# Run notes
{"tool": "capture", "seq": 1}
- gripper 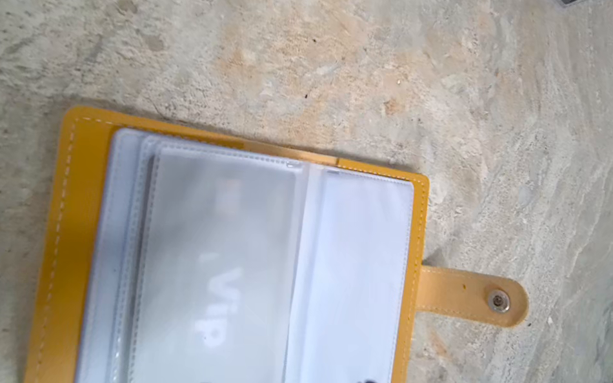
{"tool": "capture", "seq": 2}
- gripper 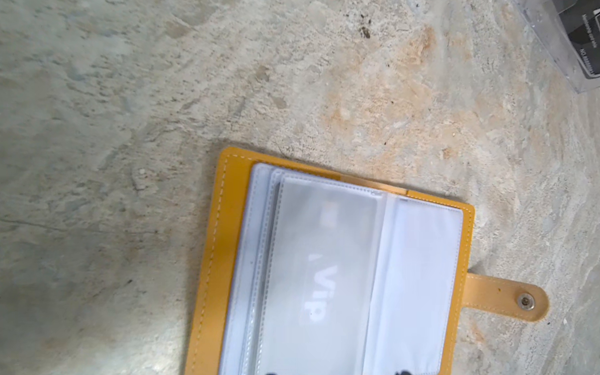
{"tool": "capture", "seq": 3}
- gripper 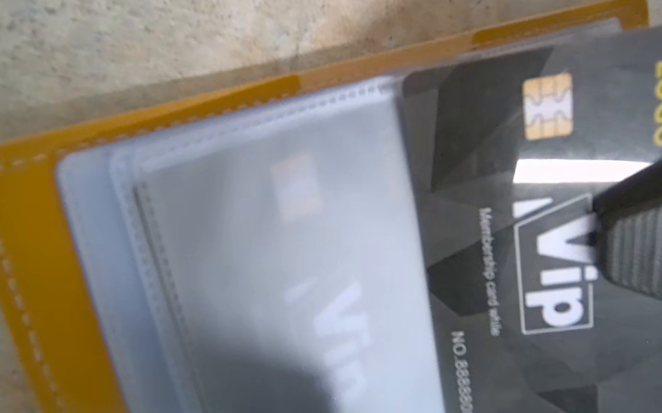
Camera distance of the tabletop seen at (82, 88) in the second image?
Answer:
The tabletop seen at (82, 88) in the second image sits about 11.7 cm away.
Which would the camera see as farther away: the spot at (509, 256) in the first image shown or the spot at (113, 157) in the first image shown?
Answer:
I'd go with the spot at (509, 256) in the first image shown.
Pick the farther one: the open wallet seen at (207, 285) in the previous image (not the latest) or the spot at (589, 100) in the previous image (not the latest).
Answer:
The spot at (589, 100) in the previous image (not the latest).
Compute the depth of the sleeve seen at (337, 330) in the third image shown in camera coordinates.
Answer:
Its depth is about 10.1 cm.
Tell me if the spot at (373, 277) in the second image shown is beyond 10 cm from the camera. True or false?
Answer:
true
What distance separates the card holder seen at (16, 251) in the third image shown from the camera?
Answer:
The card holder seen at (16, 251) in the third image shown sits about 7.7 cm away.
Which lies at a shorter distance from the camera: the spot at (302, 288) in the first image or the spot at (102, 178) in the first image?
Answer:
The spot at (102, 178) in the first image, by the look of it.
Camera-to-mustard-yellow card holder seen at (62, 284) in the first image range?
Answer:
The camera is 11.9 cm from the mustard-yellow card holder seen at (62, 284) in the first image.
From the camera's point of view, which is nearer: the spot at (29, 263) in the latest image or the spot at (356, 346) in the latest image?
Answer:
Going with the spot at (29, 263) in the latest image.
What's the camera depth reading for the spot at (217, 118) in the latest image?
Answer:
Somewhere near 8.4 cm.
